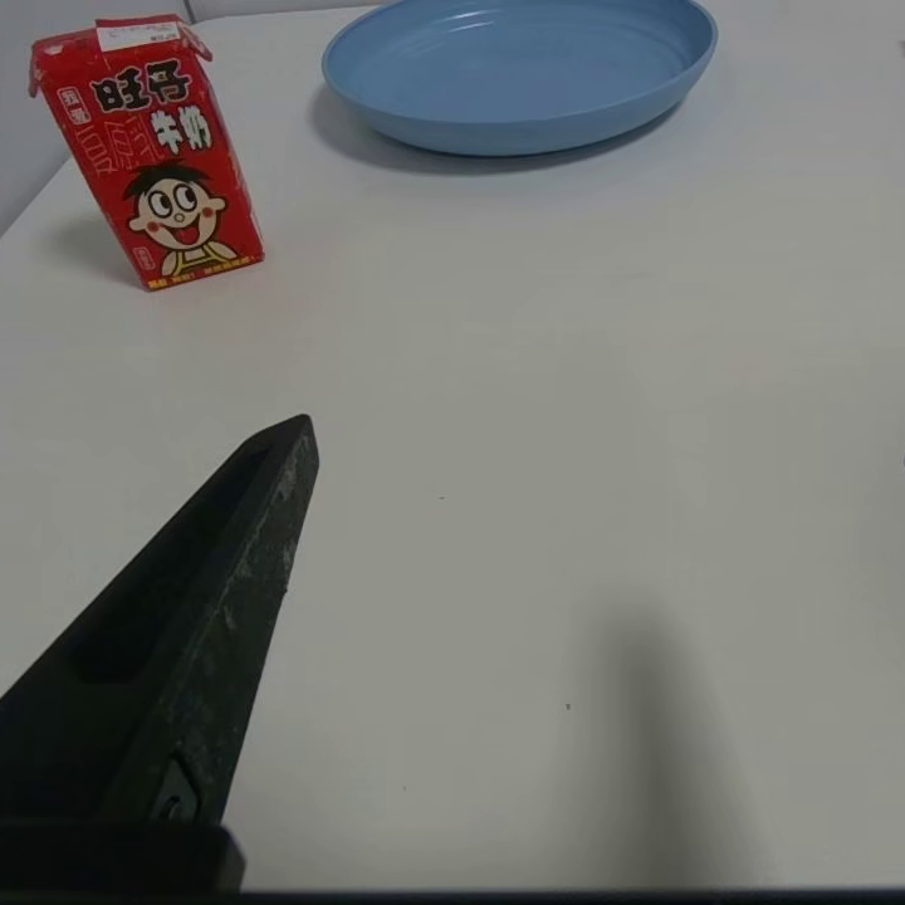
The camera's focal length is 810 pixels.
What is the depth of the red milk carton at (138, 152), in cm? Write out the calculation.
True span ≈ 5.2 cm
Edges: (80, 168), (227, 128)
Span in the image = √((227 - 80)² + (168 - 128)²) = 152 px
Depth = focal length · true span / span in the image = 810 · 5.2 / 152 = 27.7 cm
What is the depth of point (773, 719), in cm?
18.1
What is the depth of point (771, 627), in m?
0.197
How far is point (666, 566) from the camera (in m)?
0.212
